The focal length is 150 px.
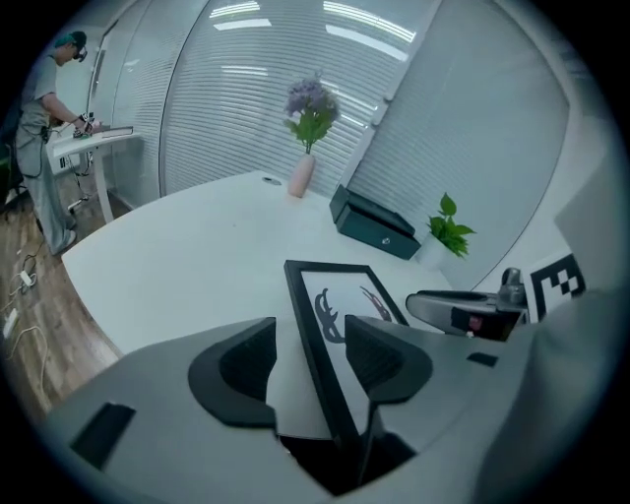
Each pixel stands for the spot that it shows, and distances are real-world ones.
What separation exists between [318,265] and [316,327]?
88 mm

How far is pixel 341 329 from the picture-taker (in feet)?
0.451

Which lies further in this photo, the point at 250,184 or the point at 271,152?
the point at 271,152

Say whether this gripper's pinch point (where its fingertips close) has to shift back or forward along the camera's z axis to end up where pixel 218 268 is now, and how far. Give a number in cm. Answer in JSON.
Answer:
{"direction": "forward", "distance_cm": 3.6}

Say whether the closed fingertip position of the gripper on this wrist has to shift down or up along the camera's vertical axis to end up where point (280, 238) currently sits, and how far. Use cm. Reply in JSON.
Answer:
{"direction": "up", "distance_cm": 7.1}

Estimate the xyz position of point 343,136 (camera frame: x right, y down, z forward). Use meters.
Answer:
(0.101, -0.408, 0.452)

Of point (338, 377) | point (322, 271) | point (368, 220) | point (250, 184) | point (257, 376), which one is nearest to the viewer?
point (257, 376)

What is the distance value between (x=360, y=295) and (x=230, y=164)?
728 mm

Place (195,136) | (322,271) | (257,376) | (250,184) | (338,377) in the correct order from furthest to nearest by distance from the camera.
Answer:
(195,136) > (250,184) > (322,271) > (338,377) > (257,376)

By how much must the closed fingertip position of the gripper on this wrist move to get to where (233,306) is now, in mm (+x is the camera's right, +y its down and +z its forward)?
(-83, 0, 13)

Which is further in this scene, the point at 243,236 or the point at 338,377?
the point at 243,236

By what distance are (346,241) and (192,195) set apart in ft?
1.064

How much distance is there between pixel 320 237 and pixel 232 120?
65.1 cm

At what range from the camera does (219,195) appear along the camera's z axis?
0.852 ft

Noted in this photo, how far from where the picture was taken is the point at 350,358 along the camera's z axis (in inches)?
3.37

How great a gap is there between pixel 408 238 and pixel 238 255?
1.234 ft

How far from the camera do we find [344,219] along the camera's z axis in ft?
1.063

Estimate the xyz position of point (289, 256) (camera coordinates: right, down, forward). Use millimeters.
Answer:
(-36, 10, 210)

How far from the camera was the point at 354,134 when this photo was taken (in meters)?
0.441

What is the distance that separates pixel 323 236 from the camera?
29.4cm

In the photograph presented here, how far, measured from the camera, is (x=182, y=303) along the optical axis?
0.332 ft

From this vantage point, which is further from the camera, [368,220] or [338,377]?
[368,220]

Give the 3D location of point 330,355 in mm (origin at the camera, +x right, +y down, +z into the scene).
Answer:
(13, 92, 112)

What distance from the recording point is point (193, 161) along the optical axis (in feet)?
1.866

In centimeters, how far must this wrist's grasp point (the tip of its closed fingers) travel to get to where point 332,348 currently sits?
3.7

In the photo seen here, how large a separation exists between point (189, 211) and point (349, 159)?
0.520 m

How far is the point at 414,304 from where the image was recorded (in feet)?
0.444
